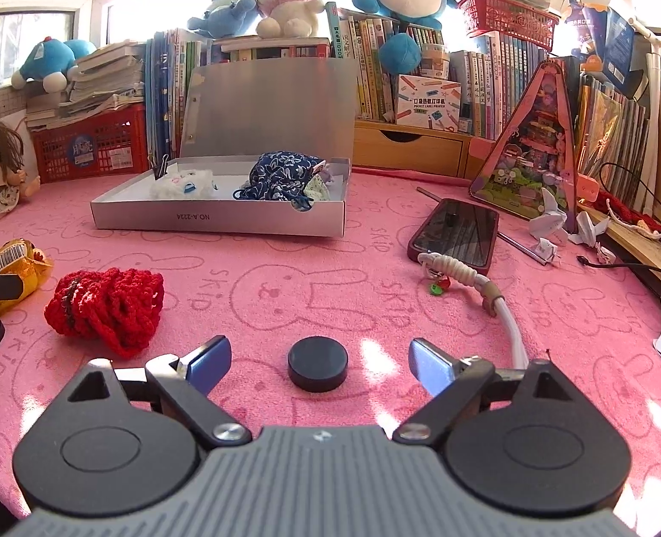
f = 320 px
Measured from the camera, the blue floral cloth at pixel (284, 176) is 29.5 cm away.
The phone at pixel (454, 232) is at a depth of 31.0 cm.
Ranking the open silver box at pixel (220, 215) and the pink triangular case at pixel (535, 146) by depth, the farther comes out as the pink triangular case.
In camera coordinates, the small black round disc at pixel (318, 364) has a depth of 16.2 cm.
